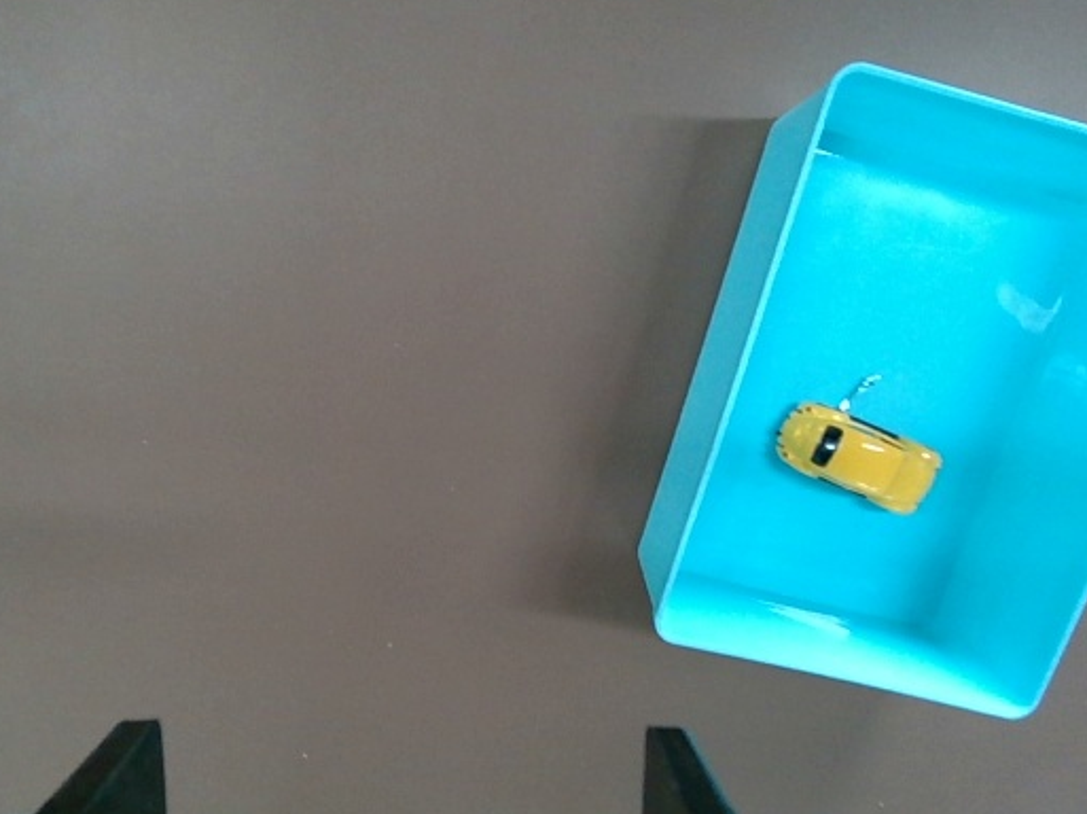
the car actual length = 10 centimeters
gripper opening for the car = 4 centimeters
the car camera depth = 52 centimeters
